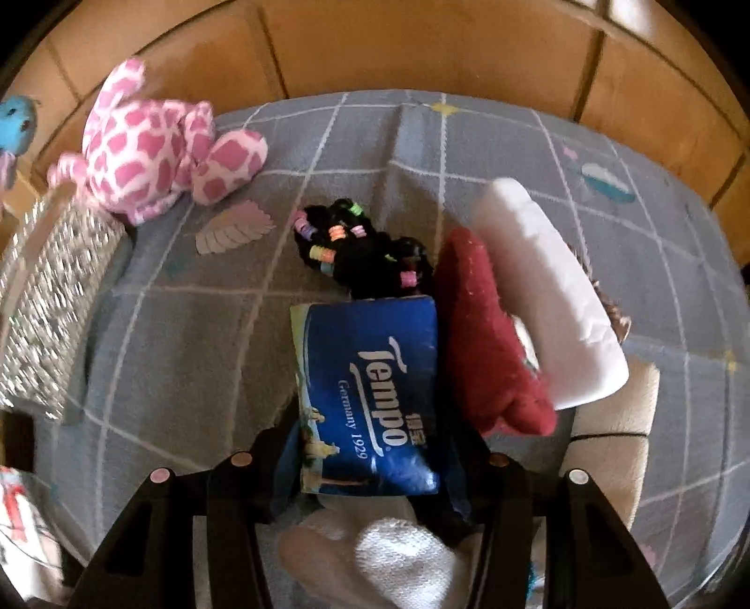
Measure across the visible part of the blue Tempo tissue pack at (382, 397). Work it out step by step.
True size ~ 4.6 cm
Endpoints: (299, 402), (434, 394)
Apparent size = sqrt((434 - 299)**2 + (402 - 394)**2) = 135 px
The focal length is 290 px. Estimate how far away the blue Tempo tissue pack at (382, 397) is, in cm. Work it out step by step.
Depth = focal length * true size / apparent size = 290 * 4.6 / 135 = 9.9 cm
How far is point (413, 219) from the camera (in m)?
0.167
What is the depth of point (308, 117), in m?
0.227
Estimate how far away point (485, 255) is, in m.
0.102
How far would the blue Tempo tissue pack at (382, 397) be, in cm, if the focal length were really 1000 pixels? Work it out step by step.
Depth = focal length * true size / apparent size = 1000 * 4.6 / 135 = 34.1 cm
